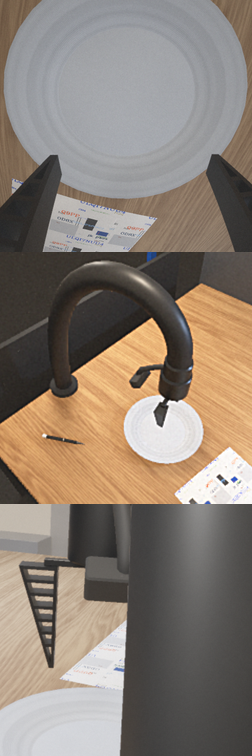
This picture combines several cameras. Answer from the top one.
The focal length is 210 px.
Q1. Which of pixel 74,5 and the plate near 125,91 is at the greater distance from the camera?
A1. The plate near 125,91.

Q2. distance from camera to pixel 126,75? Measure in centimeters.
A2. ~18.1 centimeters.

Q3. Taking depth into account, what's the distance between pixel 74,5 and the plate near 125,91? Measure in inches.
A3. ~3.4 inches.

